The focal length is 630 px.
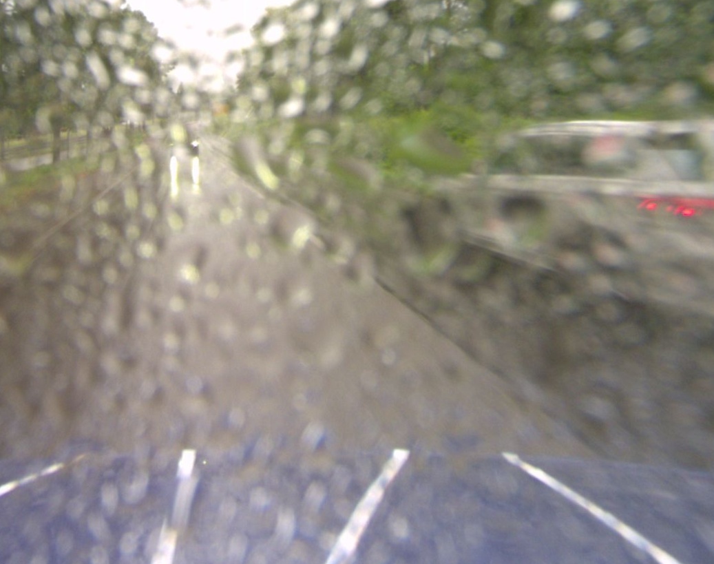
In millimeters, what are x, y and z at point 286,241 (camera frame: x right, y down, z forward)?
(-1081, -564, 9413)

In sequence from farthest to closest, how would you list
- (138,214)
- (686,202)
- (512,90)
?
(512,90) > (138,214) > (686,202)

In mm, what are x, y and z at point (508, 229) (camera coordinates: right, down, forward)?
(1265, -504, 6185)

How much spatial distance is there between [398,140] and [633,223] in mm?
16182

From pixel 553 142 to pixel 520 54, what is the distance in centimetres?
1380

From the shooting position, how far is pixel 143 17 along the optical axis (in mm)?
53679

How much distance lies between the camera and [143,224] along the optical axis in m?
10.8

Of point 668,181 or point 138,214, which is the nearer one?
point 668,181

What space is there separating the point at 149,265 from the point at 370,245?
3107 mm

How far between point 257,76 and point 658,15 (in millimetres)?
58159

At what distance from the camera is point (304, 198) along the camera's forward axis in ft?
48.7

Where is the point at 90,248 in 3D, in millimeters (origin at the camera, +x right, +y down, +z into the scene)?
(-3806, -367, 8522)

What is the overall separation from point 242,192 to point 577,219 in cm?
1216

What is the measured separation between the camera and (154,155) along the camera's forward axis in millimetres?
34618

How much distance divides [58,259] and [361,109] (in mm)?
45847

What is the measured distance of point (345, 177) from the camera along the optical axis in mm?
20637

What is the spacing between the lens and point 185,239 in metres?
9.24

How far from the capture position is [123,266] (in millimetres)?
7538

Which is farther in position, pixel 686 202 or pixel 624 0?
pixel 624 0

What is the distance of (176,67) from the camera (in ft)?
190

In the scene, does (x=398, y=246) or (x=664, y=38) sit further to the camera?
(x=664, y=38)

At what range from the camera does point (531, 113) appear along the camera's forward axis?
25423 millimetres

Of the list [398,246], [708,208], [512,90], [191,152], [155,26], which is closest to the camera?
[708,208]
